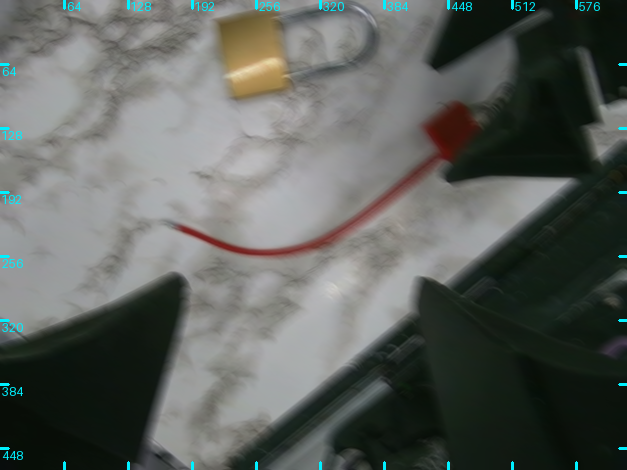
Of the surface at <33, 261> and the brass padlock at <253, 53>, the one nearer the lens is the brass padlock at <253, 53>.
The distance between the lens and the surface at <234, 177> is 32.1 cm.
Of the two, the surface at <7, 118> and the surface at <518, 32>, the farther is the surface at <7, 118>.
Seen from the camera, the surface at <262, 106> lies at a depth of 30.4 cm.
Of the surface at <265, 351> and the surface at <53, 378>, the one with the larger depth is the surface at <265, 351>.
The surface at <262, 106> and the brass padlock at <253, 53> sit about 4.0 cm from each other.
